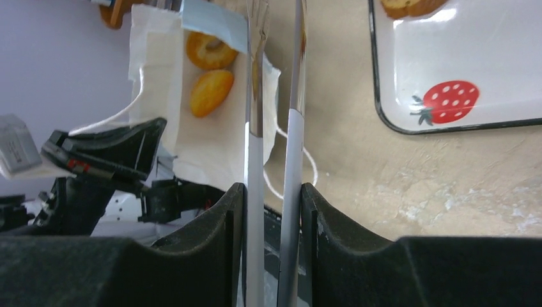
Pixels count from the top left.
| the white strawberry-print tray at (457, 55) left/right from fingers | 186 mm right |
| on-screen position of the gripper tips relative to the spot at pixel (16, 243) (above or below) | above |
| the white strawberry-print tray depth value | 276 mm |
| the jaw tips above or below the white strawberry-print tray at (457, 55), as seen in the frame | below |
